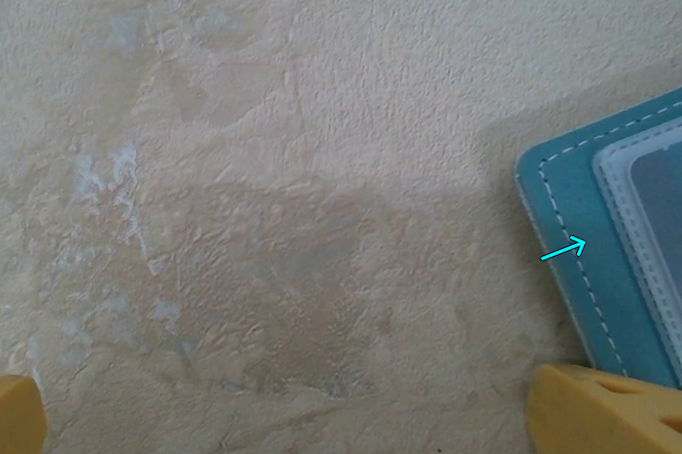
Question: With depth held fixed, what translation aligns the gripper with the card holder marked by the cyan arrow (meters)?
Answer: 0.054 m to the right and 0.029 m up

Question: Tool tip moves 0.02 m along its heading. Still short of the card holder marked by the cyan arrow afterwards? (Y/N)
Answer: N

